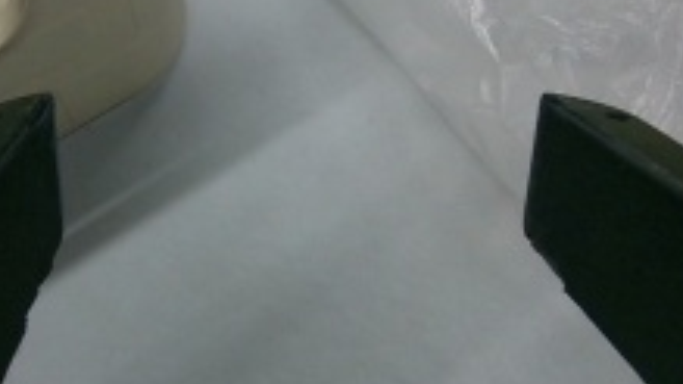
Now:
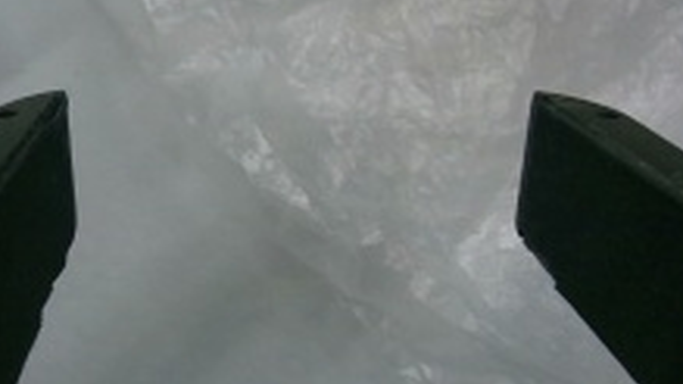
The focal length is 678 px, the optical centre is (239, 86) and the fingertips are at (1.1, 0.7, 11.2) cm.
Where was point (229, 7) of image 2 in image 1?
[556, 63]
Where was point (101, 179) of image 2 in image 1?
[412, 227]
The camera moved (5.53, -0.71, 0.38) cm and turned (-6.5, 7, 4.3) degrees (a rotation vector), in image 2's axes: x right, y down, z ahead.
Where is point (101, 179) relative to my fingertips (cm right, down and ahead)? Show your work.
In image 1: (412, 227)
Lens distortion: small
Without the rotation = (412, 227) rotated by (6.5, -7, -4.3) degrees = (331, 136)
Shift in x = 331 − 101 = 230 px
Pixels from centre = 331 − 239 = 92 px
Depth = (focal length × move right − pixels from centre × move ahead) / shift = (678 × 5.53 − 92 × 0.38) / 230 = (3749.34 − 34.96) / 230 = 3714.38 / 230 = 16.1 cm
Right of the camera = (x − centre x) × depth / focal length = (101 − 239) × 16.1 / 678 = -3.3 cm
Down from the camera = (y − centre y) × depth / focal length = (179 − 86) × 16.1 / 678 = 2.2 cm
Offset = (right, down, depth) − fingertips = (-3.3, 2.2, 16.1) − (1.1, 0.7, 11.2) = (-4.4, 1.5, 4.9) cm
Between the fingers? no
